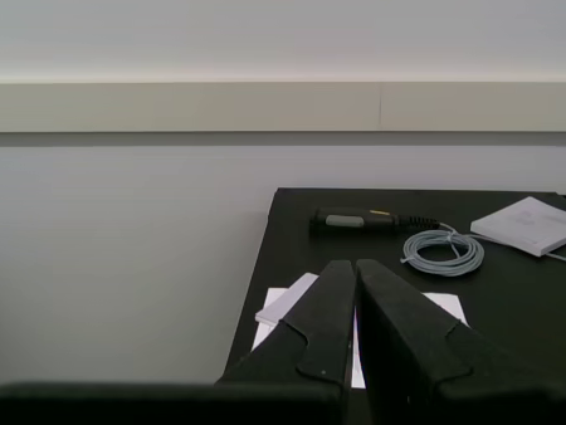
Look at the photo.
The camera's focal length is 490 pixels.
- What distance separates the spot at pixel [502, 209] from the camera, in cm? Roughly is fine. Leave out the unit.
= 106
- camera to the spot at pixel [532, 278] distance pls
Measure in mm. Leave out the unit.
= 793
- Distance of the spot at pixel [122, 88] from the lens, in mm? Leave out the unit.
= 1064
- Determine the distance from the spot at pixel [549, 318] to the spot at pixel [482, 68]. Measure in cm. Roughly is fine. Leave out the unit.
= 57
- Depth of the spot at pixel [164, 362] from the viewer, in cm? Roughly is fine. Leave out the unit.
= 143
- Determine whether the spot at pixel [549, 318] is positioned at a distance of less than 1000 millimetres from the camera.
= Yep.
